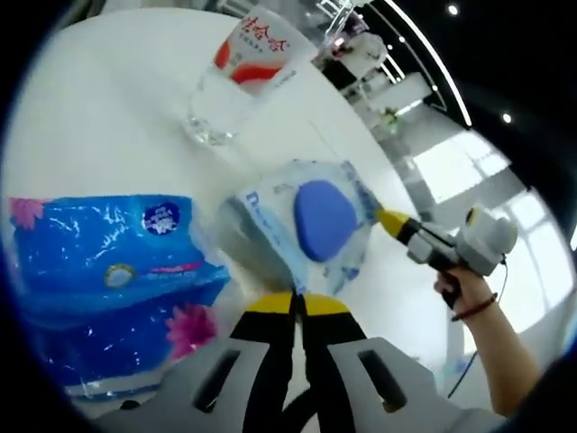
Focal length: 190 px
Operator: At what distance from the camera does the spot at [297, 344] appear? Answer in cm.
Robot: 12.4 cm
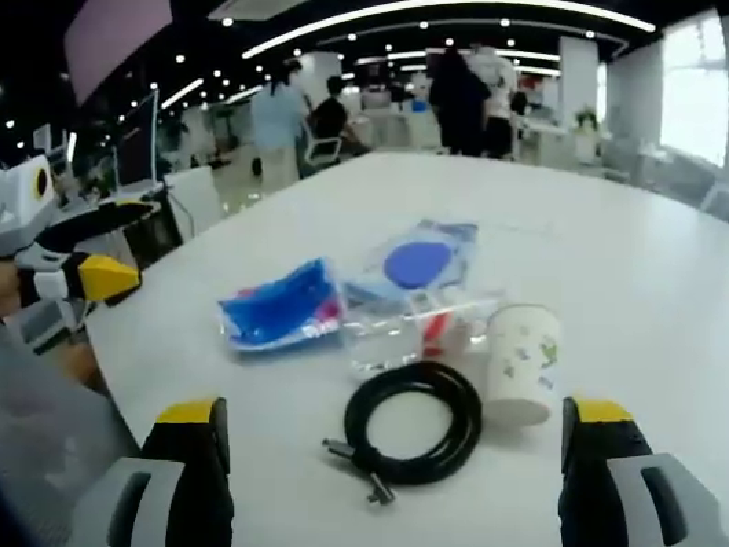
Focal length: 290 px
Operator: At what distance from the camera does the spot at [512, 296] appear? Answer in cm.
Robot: 30.8 cm
